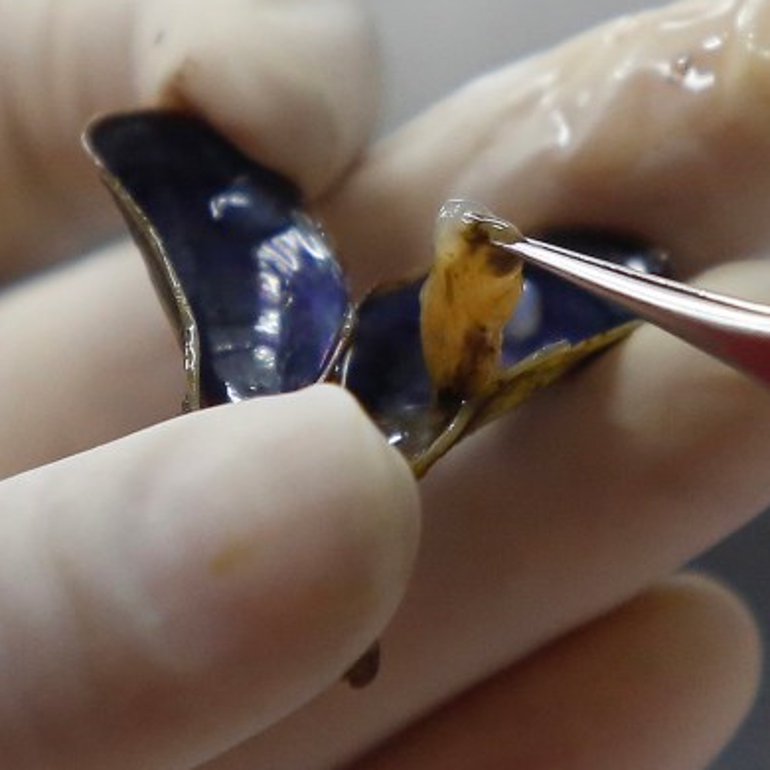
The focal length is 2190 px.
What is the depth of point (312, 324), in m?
0.175
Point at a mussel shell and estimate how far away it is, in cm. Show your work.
Location: (303, 297)
Opposite edges: (85, 143), (555, 380)
Apparent size = sqrt((555 - 85)^2 + (380 - 143)^2) = 526 px
Real size ≈ 4.2 cm
Depth = focal length * real size / apparent size = 2190 * 4.2 / 526 = 17.5 cm
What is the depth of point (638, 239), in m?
0.181
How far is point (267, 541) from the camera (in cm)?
14.1
